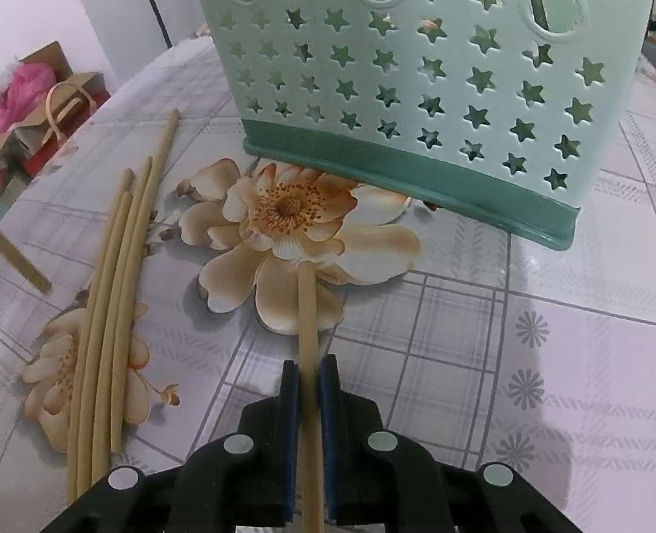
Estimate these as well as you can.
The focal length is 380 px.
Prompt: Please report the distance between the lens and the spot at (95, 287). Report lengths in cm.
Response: 16.9 cm

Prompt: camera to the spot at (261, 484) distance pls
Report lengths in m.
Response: 0.066 m

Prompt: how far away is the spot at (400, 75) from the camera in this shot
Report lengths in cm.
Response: 13.1 cm

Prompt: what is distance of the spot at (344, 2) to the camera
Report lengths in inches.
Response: 4.5 in

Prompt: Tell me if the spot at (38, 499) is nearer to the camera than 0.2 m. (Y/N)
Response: Y

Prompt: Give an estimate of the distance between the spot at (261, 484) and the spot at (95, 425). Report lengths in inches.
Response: 4.1 in

